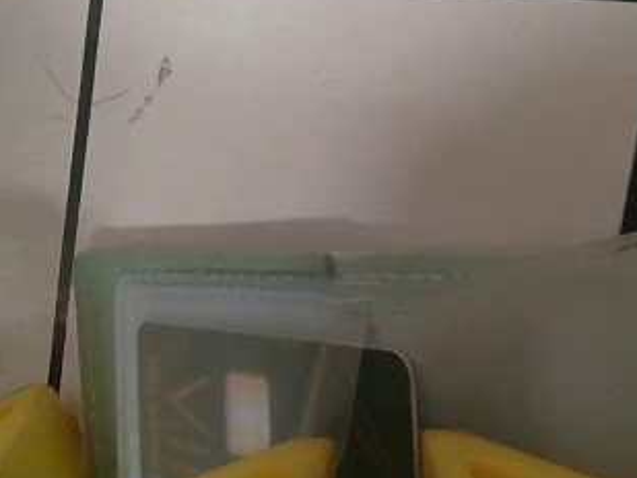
**Question:** Camera distance of the point at (137, 413)?
[A] 13.1 cm
[B] 22.8 cm
[C] 7.5 cm
[D] 39.8 cm
**Answer:** [A]

**Question:** Please tell me the depth of the point at (516, 5) as seen from the camera.
[A] 3.7 cm
[B] 2.3 cm
[C] 5.9 cm
[D] 9.3 cm
**Answer:** [D]

**Question:** Work out whether the point at (627, 386) or the point at (341, 33) is the more distant one.
[A] the point at (341, 33)
[B] the point at (627, 386)
**Answer:** [A]

**Question:** The point at (454, 33) is how far from the point at (611, 130)?
[A] 4.8 cm
[B] 2.3 cm
**Answer:** [B]

**Question:** Judging from the image, how far is the point at (627, 386) from the point at (341, 33)?
[A] 3.2 cm
[B] 5.7 cm
[C] 1.0 cm
[D] 1.8 cm
**Answer:** [B]

**Question:** Where along the depth axis is the point at (611, 130), counting from the camera?
[A] 6.1 cm
[B] 4.3 cm
[C] 8.7 cm
**Answer:** [C]

**Question:** What's the as-the-crow-flies distance from the point at (516, 5) to the point at (44, 345)?
[A] 23.2 cm
[B] 11.0 cm
[C] 16.0 cm
[D] 7.5 cm
**Answer:** [B]

**Question:** Judging by depth only, is the point at (454, 33) nearer to the viewer than the point at (44, 345)?
[A] No
[B] Yes
**Answer:** [B]

